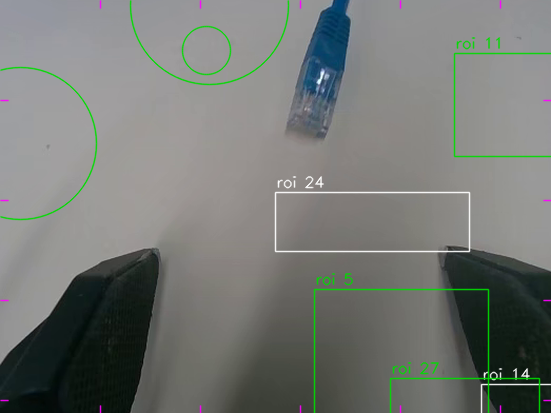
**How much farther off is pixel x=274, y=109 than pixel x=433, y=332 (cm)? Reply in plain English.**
Something like 2.8 centimeters.

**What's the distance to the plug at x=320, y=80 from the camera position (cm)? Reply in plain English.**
About 11.2 centimeters.

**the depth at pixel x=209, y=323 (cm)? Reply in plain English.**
That's 9.6 centimeters.

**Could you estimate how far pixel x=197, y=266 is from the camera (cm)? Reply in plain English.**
Estimated at 10.3 centimeters.

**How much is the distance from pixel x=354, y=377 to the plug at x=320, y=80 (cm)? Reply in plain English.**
Best guess: 7.5 centimeters.

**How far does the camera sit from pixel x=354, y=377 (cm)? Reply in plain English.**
The camera is 9.0 centimeters from pixel x=354, y=377.

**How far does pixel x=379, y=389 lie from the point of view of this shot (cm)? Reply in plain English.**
Its depth is about 8.9 centimeters.

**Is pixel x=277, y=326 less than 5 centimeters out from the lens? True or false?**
False

